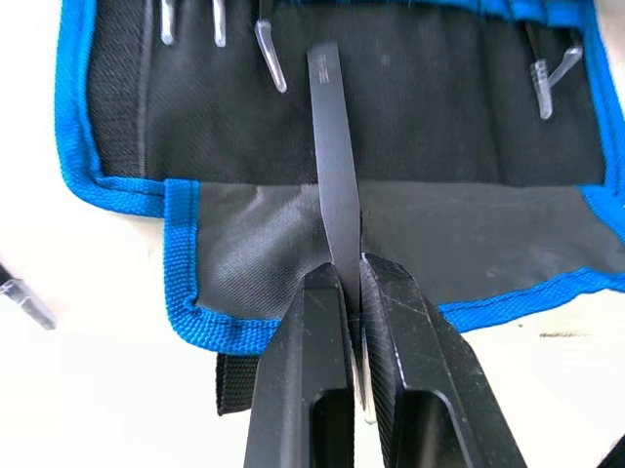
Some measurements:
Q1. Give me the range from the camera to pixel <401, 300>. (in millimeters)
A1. 71

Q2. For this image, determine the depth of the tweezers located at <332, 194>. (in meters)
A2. 0.105

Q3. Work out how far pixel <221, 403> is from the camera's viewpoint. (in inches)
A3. 4.3

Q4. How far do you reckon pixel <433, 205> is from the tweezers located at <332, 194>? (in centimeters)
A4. 4.8

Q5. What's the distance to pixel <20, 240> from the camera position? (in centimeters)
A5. 10.8

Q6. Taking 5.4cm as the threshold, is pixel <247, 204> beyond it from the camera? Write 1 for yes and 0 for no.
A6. 1

